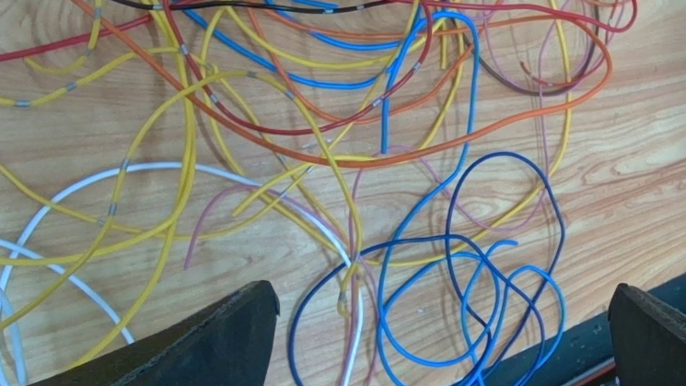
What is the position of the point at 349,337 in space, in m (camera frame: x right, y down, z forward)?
(0.003, 0.059, 0.245)

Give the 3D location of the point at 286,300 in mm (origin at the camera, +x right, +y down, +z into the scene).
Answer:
(-21, 42, 236)

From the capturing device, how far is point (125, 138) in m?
0.215

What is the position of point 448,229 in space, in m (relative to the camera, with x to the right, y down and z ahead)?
(0.047, 0.016, 0.259)

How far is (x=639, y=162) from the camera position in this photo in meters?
0.323

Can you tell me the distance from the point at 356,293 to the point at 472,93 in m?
0.100

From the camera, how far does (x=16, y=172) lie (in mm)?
203

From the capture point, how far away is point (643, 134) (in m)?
0.325

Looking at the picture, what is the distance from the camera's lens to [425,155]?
0.864 ft

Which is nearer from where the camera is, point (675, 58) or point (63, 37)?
point (63, 37)

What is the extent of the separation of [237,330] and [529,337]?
201 mm

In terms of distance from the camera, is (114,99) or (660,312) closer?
(660,312)

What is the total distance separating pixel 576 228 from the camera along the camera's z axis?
301mm

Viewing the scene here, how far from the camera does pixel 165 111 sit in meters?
0.221

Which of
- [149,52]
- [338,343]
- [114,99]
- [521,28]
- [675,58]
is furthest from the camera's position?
[675,58]

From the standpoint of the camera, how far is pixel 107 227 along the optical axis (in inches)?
8.33

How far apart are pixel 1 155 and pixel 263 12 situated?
9.9 centimetres

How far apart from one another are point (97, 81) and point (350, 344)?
131mm

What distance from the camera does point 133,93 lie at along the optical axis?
217 mm

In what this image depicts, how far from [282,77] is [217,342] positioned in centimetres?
14.1

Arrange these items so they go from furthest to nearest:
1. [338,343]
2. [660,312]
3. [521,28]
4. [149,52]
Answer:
[521,28] > [338,343] > [149,52] > [660,312]

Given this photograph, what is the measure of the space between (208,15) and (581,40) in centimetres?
19.1

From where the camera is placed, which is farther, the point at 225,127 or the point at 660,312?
the point at 225,127
